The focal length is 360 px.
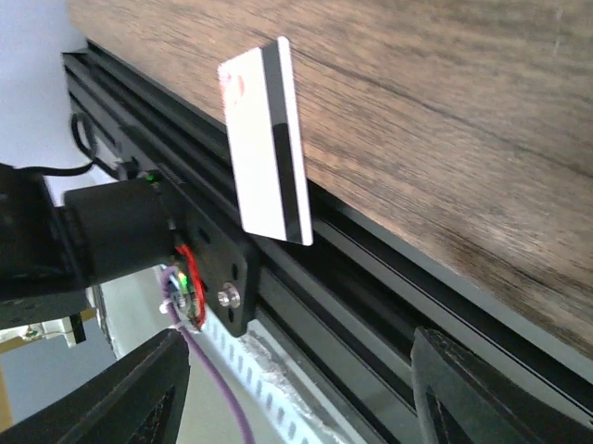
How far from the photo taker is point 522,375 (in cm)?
10.8

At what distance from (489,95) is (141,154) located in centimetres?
24.5

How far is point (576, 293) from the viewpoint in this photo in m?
0.09

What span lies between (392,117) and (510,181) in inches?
1.57

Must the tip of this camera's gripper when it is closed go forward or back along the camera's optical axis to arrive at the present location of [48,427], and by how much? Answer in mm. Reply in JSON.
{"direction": "back", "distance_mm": 43}

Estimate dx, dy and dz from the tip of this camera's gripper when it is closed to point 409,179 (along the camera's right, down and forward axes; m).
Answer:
(0.035, -0.048, 0.021)

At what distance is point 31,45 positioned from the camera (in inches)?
15.79

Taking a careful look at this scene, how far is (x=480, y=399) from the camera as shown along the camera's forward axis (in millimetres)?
65

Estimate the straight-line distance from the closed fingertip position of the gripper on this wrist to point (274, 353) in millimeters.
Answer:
118

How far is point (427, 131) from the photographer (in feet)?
0.35

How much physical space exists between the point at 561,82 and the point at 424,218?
0.163 feet

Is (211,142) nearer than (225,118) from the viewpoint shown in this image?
No

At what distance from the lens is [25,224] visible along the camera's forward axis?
0.589 feet

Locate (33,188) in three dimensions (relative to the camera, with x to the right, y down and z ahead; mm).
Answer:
(-147, -19, 201)

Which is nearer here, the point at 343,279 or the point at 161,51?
the point at 343,279

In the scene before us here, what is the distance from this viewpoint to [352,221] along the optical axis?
15.3 cm

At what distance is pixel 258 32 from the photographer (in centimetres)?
15.2

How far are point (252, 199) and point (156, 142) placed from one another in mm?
126

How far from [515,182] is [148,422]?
10.6cm

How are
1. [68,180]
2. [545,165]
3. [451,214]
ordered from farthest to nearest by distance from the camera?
1. [68,180]
2. [451,214]
3. [545,165]

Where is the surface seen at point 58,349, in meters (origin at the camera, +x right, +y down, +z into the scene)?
(-1.779, 0.962, 2.698)

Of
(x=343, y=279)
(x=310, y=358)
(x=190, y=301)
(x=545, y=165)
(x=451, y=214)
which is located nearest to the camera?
(x=545, y=165)

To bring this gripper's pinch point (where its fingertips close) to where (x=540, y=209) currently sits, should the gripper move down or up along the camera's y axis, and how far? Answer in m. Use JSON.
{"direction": "up", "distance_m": 0.038}

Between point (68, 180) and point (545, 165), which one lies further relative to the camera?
point (68, 180)

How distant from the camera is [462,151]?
10.0 cm

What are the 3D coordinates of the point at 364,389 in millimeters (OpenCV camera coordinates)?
(30, 73, 156)

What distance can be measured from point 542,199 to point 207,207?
0.564 ft
